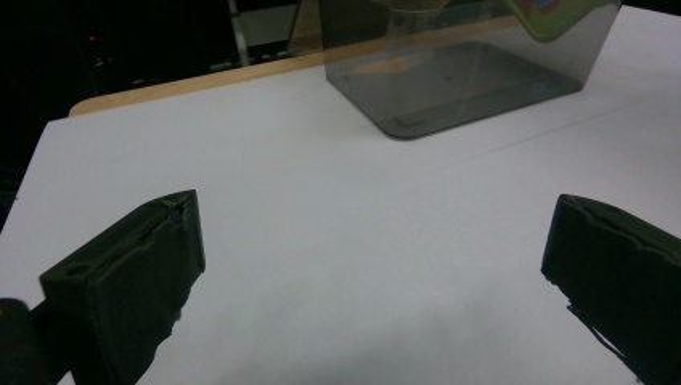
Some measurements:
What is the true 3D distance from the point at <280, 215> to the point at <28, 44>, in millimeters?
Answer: 1239 millimetres
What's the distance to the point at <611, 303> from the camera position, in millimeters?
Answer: Depth: 71 millimetres.
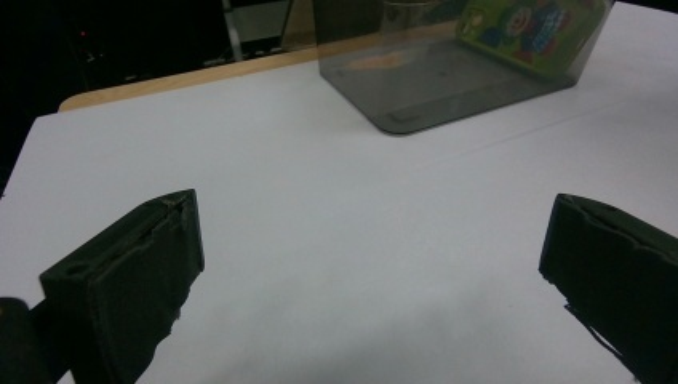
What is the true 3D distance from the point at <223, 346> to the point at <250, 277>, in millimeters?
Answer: 38 millimetres
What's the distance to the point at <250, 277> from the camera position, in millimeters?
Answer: Depth: 186 millimetres.
